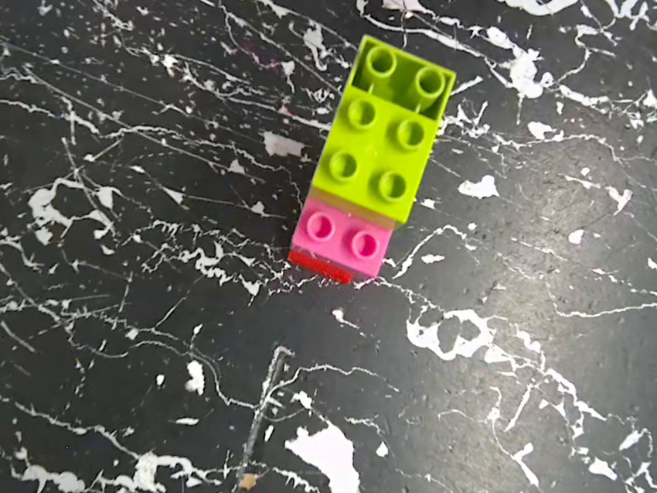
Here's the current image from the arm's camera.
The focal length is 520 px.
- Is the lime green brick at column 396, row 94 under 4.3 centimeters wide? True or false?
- true
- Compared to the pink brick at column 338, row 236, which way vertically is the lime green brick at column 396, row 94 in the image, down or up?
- up
